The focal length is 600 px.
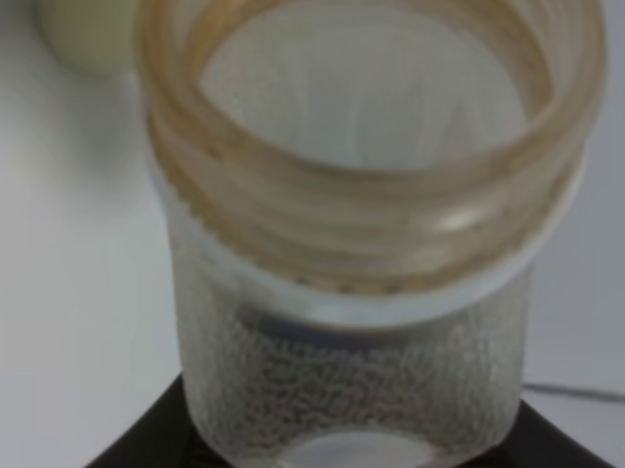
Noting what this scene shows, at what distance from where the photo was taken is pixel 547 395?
1.098 feet

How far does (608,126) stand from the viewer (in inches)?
11.19

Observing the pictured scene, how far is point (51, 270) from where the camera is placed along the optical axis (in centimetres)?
23.5

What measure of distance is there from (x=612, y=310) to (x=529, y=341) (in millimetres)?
47

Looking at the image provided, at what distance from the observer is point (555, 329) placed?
0.323 meters

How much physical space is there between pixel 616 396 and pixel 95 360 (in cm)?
25.7

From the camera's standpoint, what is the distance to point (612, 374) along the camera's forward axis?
0.311 metres

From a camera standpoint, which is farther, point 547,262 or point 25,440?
point 547,262

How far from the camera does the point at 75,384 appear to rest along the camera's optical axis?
241 millimetres

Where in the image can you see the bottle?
[361,242]

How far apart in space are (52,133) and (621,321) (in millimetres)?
276

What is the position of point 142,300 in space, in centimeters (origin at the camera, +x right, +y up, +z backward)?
(-7.6, -3.0, -27.1)

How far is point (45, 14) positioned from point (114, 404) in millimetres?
161

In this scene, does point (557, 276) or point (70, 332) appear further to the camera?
point (557, 276)

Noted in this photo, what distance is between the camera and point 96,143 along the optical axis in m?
0.253

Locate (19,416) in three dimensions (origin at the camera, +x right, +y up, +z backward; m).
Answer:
(-0.108, -0.067, -0.222)

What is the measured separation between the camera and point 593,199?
29.5 centimetres
